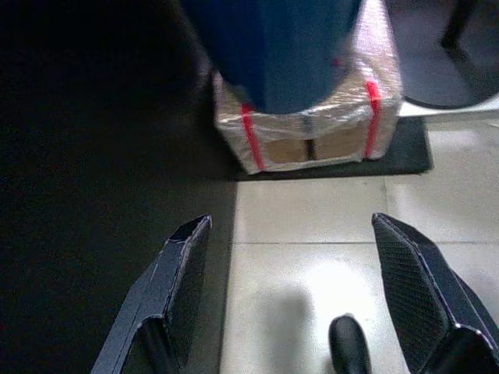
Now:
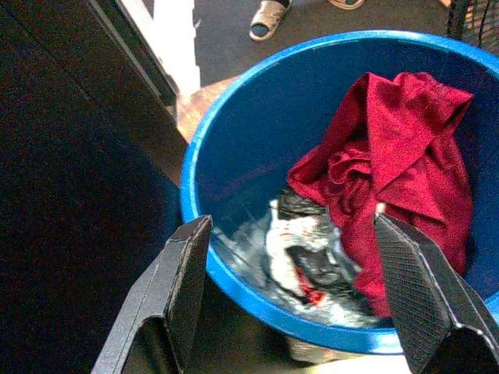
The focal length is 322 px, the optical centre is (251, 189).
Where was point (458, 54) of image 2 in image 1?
out of view
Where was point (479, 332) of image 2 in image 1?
on the gripper
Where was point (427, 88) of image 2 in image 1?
out of view
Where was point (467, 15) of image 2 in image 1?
out of view
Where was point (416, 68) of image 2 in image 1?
out of view
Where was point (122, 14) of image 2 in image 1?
out of view
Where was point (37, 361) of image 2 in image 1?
on the gripper
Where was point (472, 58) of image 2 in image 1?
out of view
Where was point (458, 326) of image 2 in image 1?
on the gripper
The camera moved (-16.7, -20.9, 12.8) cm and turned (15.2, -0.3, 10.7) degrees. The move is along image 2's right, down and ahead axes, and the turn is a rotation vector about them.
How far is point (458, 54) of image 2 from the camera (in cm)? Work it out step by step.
Match in image 1: out of view, so can't triangulate
Estimated depth ≈ 29.2 cm
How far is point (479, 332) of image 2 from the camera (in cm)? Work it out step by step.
Match in image 1: it moves with the camera, so can't triangulate
Estimated depth ≈ 6.3 cm
